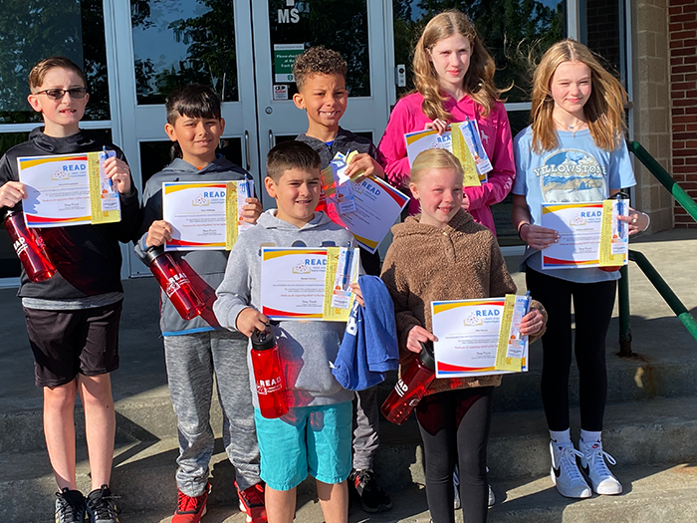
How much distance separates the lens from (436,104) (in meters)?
3.33

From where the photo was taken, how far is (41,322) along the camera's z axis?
10.2ft

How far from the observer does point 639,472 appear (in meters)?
3.70

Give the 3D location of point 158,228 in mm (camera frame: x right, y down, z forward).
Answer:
(-738, -128, 3061)

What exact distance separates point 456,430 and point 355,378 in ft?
1.72

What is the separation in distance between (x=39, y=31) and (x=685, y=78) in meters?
6.53

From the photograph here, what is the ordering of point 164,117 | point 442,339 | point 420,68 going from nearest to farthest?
point 442,339 < point 420,68 < point 164,117

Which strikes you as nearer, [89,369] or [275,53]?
[89,369]

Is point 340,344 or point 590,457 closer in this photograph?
point 340,344

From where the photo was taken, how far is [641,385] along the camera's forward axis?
4.13m

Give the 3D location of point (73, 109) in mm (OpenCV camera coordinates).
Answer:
(-1085, -601, 3089)

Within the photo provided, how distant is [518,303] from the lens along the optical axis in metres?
2.85

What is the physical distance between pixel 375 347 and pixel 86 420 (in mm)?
1321

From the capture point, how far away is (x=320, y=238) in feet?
9.55

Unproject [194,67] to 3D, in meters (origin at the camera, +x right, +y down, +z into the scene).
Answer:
(-1.30, -1.64, 6.64)

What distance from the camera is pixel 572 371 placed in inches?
162

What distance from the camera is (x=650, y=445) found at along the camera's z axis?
3.78m

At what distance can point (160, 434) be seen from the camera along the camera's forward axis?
3.81 metres

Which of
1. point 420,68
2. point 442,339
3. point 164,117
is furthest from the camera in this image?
point 164,117

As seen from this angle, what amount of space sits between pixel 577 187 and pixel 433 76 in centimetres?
77

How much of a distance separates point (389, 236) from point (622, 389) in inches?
133

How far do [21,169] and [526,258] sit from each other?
210 cm

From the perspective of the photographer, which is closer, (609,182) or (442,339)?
(442,339)
